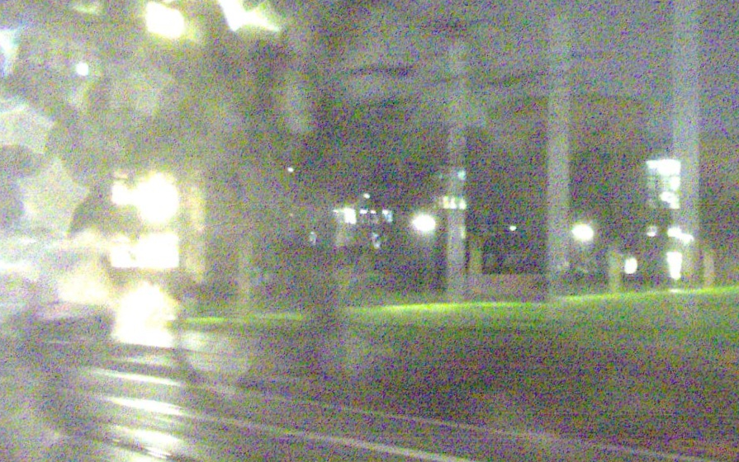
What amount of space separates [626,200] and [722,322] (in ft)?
71.4

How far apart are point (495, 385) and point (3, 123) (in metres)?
50.0

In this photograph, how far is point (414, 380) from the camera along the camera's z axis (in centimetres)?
1064

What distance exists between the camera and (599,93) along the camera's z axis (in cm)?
1510

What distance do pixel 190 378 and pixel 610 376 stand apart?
736 centimetres

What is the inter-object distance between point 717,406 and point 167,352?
11.9 metres

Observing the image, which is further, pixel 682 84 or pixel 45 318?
pixel 682 84

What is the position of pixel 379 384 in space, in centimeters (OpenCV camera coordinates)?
(14, 199, 1090)

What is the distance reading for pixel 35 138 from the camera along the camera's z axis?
51860mm

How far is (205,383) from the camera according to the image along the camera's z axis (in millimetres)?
13107

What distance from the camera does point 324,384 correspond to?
11955mm

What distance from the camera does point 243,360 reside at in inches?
613

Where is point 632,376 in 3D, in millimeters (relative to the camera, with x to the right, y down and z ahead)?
(2818, 1519, 8654)

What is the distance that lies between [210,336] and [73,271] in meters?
4.40

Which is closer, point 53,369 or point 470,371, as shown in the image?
point 470,371

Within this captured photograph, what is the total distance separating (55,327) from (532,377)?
1201cm

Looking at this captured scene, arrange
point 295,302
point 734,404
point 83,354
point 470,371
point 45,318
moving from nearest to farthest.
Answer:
point 734,404
point 470,371
point 83,354
point 45,318
point 295,302

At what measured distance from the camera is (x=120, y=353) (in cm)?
1677

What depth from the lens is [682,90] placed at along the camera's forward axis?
18994 mm

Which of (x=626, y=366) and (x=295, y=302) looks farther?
(x=295, y=302)

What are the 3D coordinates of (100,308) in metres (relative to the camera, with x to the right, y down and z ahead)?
(-6.00, 1.70, 18.60)

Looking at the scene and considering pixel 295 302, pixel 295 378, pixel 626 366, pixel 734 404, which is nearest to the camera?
pixel 734 404

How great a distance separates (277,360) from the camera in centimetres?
1548
